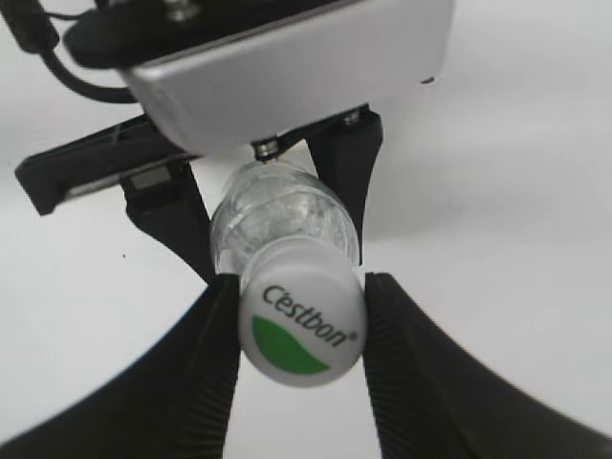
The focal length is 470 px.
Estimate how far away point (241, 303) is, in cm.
11.0
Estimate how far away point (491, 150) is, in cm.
29.6
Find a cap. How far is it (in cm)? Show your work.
Location: (302, 305)
Edge pixels: (302, 236), (302, 386)
Size in the image = 386 - 236 = 150 px
True size ~ 3.6 cm
Depth = focal length * true size / size in the image = 470 * 3.6 / 150 = 11.3 cm
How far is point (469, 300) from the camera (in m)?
0.311
